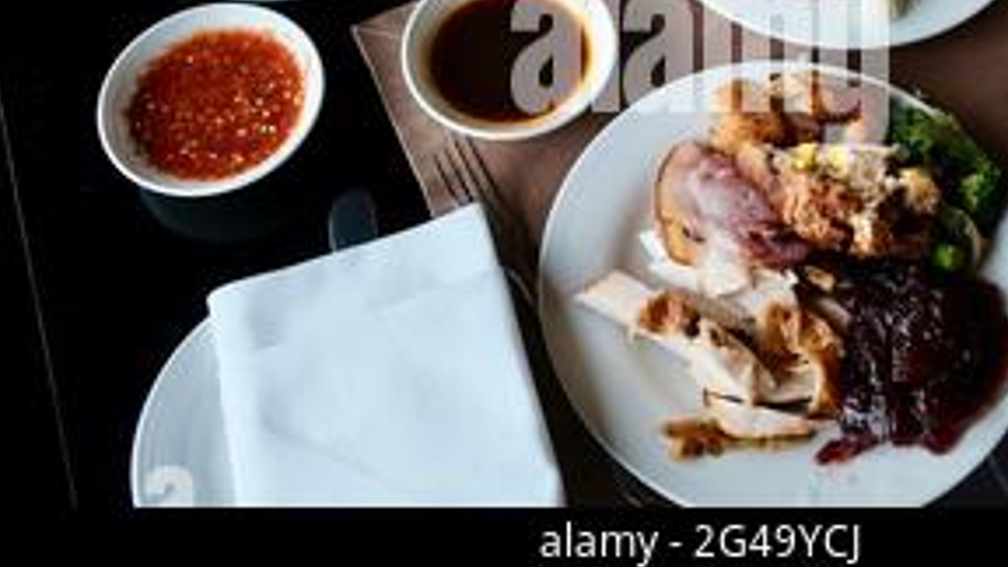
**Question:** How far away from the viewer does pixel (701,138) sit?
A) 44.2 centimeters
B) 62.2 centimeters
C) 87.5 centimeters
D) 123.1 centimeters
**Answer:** C

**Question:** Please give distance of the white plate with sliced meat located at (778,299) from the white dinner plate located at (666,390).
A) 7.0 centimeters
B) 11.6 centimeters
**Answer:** A

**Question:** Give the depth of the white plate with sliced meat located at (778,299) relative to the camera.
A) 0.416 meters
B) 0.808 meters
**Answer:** B

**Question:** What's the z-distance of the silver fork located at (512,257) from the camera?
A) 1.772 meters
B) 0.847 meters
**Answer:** B

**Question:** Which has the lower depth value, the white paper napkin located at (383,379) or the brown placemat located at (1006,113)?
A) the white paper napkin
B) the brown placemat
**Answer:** A

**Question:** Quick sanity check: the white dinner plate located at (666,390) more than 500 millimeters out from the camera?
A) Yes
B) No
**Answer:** A

